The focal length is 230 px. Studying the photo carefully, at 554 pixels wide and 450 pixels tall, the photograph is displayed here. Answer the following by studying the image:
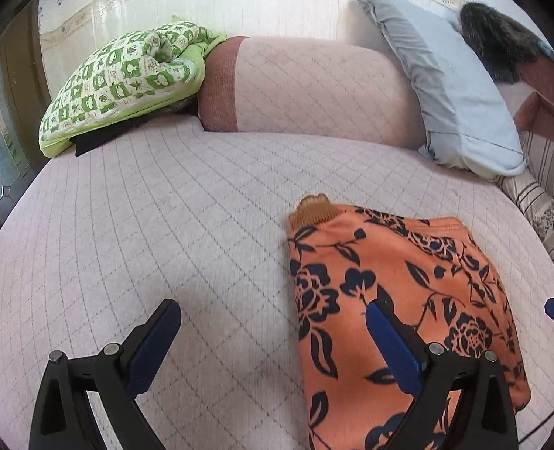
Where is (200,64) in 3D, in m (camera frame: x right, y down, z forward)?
(-0.155, -0.334, 0.366)

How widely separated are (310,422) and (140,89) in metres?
0.507

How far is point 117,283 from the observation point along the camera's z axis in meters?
0.195

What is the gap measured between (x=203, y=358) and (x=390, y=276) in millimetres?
166

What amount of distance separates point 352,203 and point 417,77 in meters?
0.357

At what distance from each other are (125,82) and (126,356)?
44.1cm

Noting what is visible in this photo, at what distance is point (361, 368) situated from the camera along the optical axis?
114mm

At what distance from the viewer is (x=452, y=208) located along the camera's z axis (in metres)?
0.300

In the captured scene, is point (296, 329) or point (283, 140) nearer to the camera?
point (296, 329)

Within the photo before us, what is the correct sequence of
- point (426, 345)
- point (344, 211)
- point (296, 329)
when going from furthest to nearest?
1. point (344, 211)
2. point (296, 329)
3. point (426, 345)

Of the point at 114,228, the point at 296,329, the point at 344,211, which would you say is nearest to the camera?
the point at 296,329

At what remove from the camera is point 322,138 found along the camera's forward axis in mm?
431

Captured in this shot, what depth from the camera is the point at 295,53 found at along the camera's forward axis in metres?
0.392

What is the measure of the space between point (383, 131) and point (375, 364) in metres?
0.488

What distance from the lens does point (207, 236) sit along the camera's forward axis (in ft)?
0.804

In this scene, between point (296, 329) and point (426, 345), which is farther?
point (296, 329)

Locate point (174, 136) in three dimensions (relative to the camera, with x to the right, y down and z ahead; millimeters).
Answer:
(-215, -190, 422)

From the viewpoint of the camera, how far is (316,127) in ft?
1.510

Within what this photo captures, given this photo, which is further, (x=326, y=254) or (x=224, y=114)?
(x=224, y=114)

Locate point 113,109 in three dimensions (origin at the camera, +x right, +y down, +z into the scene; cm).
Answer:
(-32.8, -24.2, 32.9)

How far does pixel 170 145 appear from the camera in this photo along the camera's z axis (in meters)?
0.397

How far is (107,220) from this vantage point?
25.7cm

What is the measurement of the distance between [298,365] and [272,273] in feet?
0.300
